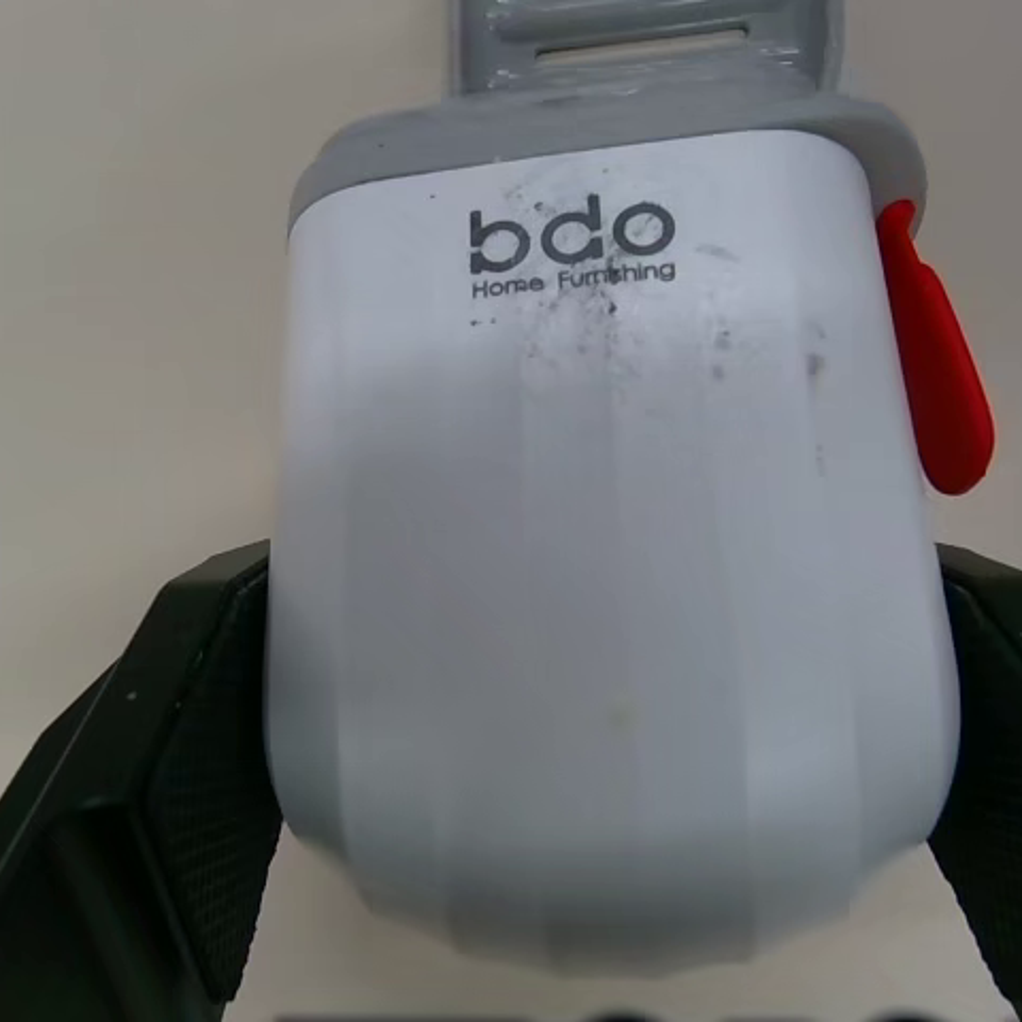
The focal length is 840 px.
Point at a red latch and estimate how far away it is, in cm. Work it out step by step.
Pixel: (950, 414)
Edge pixels: (910, 203), (966, 490)
Size in pixels = sqrt((966 - 910)**2 + (490 - 203)**2) = 292 px
Actual size ~ 3.1 cm
Distance from the camera = focal length * actual size / size in pixels = 840 * 3.1 / 292 = 8.9 cm
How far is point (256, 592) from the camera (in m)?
0.078
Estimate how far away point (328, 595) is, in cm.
7.2
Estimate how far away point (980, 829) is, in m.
0.071
